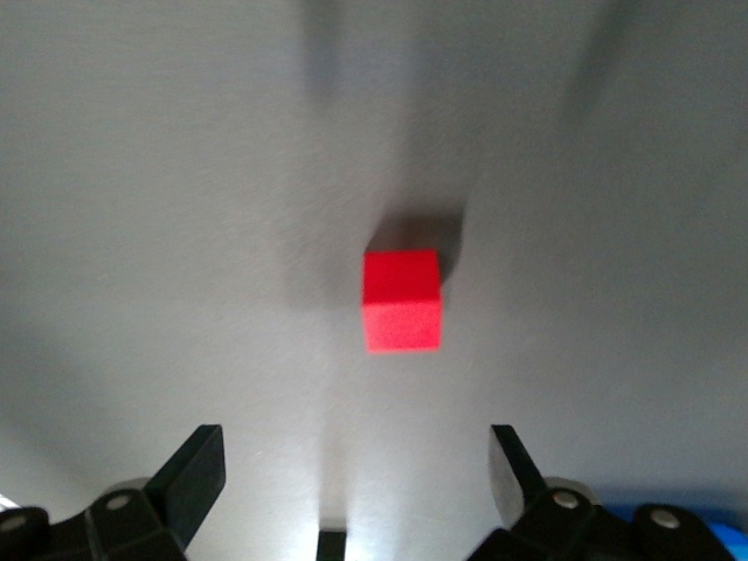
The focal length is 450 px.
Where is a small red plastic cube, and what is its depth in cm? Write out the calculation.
Position in the image: (401, 303)
Opposite edges: (399, 252), (404, 351)
Apparent size = √((404 - 399)² + (351 - 252)²) = 99 px
True size ≈ 4.7 cm
Distance from the camera = focal length · true size / apparent size = 450 · 4.7 / 99 = 21.4 cm
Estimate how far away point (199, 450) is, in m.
0.132
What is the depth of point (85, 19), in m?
0.149
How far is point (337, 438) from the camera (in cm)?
37.4
